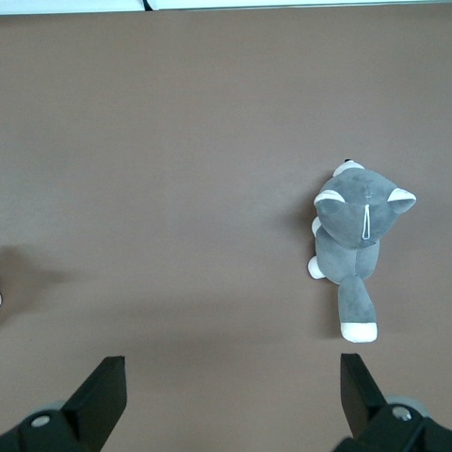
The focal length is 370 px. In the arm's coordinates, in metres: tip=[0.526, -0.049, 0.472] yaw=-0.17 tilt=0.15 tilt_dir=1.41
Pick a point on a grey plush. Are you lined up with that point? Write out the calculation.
Grey plush: at (357, 240)
Going straight down, the gripper lands at: (249, 271)
Gap right in the picture ≈ 0.153 m
Gap up in the picture ≈ 0.052 m
Picture right, in the arm's axes = (cos(yaw), sin(yaw)) = (cos(-0.17), sin(-0.17)) = (0.986, -0.169)
Picture up, in the arm's axes = (-sin(yaw), cos(yaw)) = (0.169, 0.986)
Move = gap right · picture right + gap up · picture up = 0.153 · (0.986, -0.169) + 0.052 · (0.169, 0.986) = (0.160, 0.025) m
Target = tip + move = (0.526, -0.049) + (0.160, 0.025) = (0.686, -0.024) m
Length of the move = √(0.160² + 0.025²) = 0.162 m
Lined up (within 0.02 m)? 0.162 ≥ 0.02, so no
